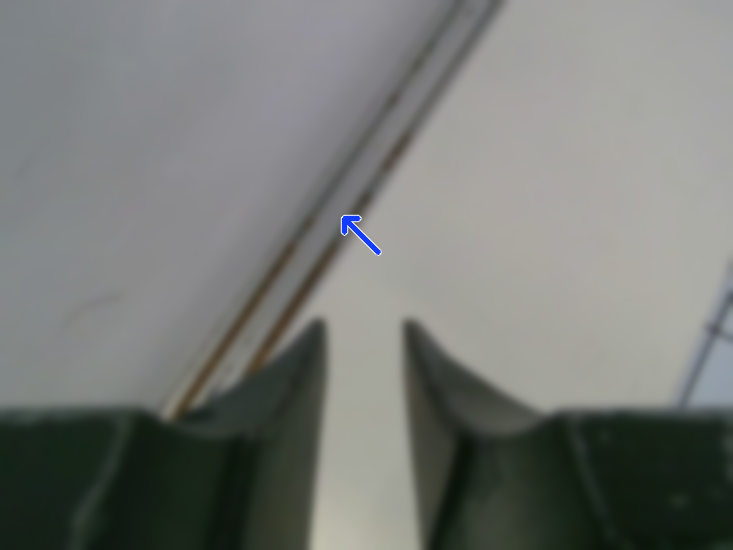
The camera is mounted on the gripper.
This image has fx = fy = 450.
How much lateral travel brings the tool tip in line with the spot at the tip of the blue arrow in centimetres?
1.9 cm left.
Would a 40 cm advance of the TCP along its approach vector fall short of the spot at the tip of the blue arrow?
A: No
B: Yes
A
